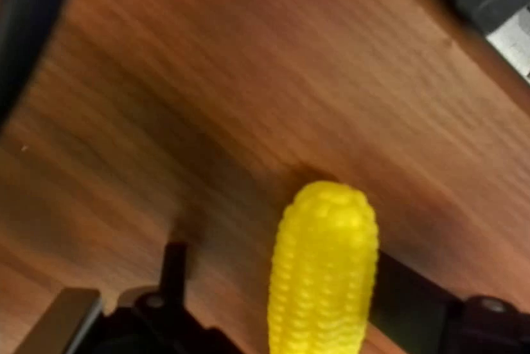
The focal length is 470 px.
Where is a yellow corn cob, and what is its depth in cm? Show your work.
Pixel: (324, 259)
Edge pixels: (271, 274), (373, 285)
Span in the image = sqrt((373 - 271)^2 + (285 - 274)^2) = 103 px
Real span: about 3.2 cm
Depth = focal length * real span / span in the image = 470 * 3.2 / 103 = 14.6 cm
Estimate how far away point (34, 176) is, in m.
0.159
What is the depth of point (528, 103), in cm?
13.5
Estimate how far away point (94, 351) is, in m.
0.111
